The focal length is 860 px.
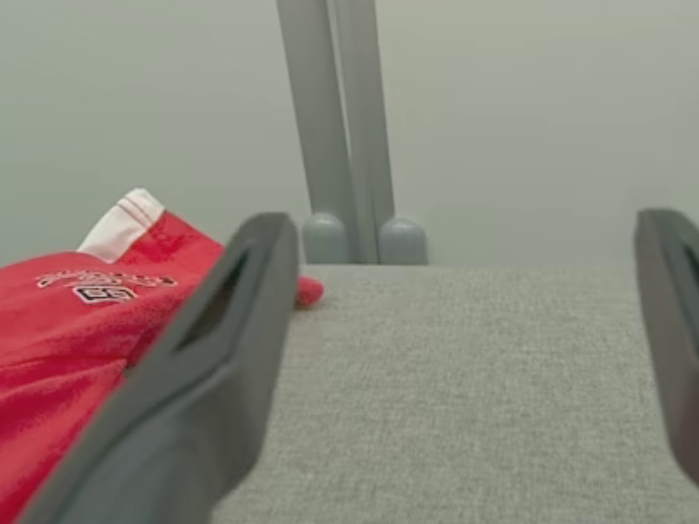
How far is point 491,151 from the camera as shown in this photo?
685mm

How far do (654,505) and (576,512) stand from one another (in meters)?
0.02

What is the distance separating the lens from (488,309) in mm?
381

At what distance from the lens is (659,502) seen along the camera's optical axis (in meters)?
0.27

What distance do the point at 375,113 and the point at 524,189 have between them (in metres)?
0.14

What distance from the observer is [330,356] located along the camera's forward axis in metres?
0.36

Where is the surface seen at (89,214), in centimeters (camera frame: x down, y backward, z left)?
(-4.4, -80.7, 23.5)

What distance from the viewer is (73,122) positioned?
759 mm

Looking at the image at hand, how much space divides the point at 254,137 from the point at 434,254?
184mm

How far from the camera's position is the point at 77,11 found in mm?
705

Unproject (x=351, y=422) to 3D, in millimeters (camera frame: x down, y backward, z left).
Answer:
(57, -317, -2)

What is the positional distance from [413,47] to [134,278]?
0.33m

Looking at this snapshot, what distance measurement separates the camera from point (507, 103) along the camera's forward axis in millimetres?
659

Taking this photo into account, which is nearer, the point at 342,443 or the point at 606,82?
the point at 342,443

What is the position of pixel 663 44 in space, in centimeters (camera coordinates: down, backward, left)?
(-16.1, -60.8, -23.4)

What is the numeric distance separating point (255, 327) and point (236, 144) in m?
0.66

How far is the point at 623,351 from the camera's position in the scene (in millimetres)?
340

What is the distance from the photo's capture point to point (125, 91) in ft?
2.41

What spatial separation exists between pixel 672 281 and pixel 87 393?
0.772ft
